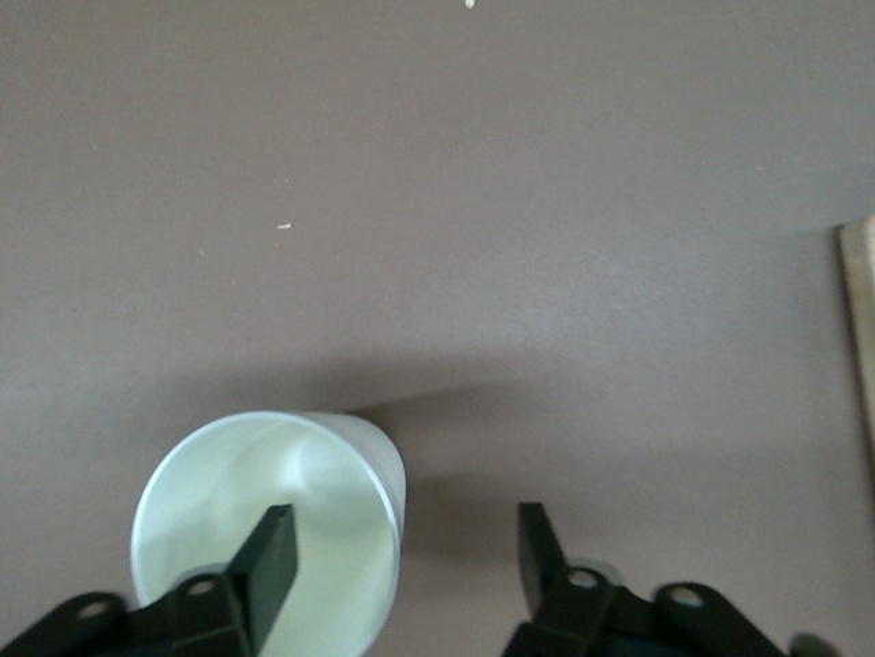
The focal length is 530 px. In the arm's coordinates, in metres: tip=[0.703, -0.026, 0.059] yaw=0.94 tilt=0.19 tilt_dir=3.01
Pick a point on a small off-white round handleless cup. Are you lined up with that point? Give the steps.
Small off-white round handleless cup: pixel (335, 534)
Spot straight below the gripper: (405, 523)
Offset right in the picture ≈ -0.035 m
Offset up in the picture ≈ -0.018 m
Picture right, in the arm's axes = (cos(yaw), sin(yaw)) = (cos(0.94), sin(0.94)) = (0.590, 0.808)
Picture up, in the arm's axes = (-sin(yaw), cos(yaw)) = (-0.808, 0.590)
Move = offset right × picture right + offset up × picture up = -0.035 × (0.590, 0.808) + (-0.018) × (-0.808, 0.590) = (-0.006, -0.039) m
Goal = tip + move = (0.703, -0.026) + (-0.006, -0.039) = (0.697, -0.065) m
Length of the move = √((-0.006)² + (-0.039)²) = 0.039 m
Lined up (within 0.02 m)? 0.039 ≥ 0.02, so no
